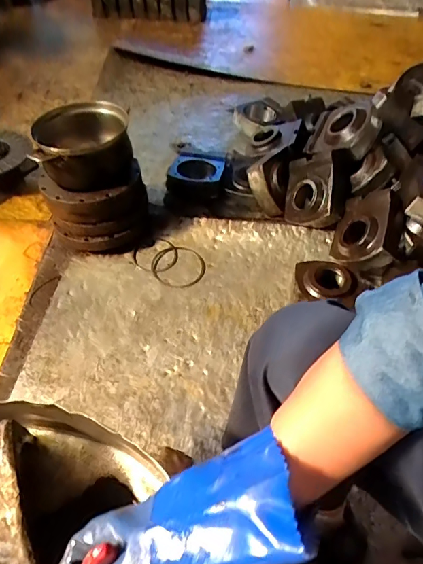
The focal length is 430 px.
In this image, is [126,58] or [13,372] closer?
[13,372]

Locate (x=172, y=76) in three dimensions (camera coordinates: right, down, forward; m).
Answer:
(-0.150, -0.791, 1.660)

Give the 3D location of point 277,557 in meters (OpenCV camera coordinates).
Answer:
(0.041, 0.171, 0.268)

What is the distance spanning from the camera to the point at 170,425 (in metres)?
0.802

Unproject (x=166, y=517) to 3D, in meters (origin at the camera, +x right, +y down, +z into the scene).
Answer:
(-0.032, 0.168, 0.307)

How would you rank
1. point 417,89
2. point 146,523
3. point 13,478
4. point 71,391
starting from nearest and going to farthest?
point 146,523
point 13,478
point 71,391
point 417,89

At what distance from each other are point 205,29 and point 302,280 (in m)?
1.586

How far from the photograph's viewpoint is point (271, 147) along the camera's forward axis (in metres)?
1.146

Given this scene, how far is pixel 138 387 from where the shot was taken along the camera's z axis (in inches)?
34.01

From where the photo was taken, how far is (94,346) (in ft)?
2.999

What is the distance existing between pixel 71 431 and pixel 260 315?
1.740 feet

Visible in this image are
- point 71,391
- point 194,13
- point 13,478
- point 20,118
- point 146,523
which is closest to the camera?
point 146,523

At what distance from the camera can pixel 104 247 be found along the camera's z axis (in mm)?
1056

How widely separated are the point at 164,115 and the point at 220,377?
1.037 m

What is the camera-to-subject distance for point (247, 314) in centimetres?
95.6

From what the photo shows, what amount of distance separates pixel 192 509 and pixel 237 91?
4.726 feet

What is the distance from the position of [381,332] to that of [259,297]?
0.674 metres

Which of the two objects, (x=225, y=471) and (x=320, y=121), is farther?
(x=320, y=121)

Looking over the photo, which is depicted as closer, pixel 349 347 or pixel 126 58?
pixel 349 347

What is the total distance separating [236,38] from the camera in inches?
75.27

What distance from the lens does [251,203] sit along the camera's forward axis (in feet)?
3.610

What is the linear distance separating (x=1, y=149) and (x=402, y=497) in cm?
136.4

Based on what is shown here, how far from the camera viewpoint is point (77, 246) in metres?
1.051
